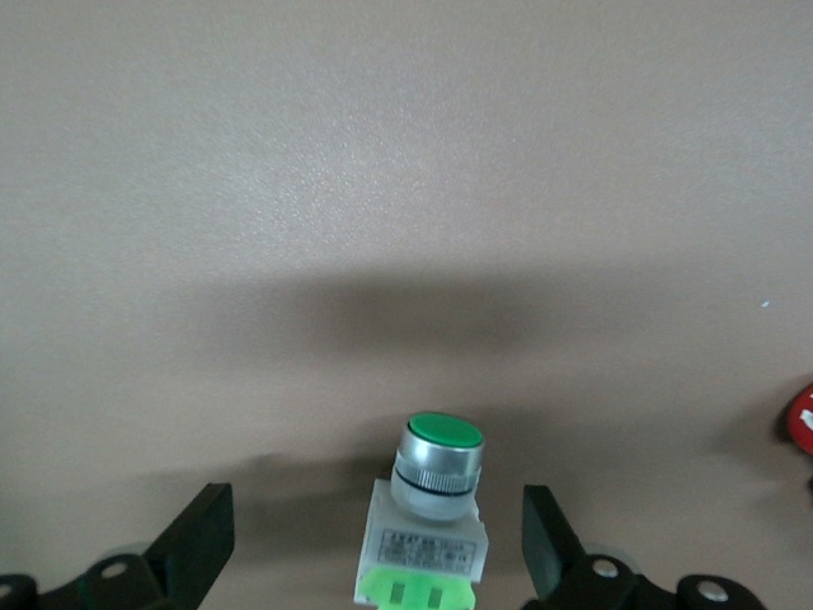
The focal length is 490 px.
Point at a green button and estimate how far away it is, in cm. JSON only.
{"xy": [447, 431], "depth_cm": 16.3}
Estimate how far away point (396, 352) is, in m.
0.17
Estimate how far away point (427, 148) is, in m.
0.16
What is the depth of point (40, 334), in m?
0.16
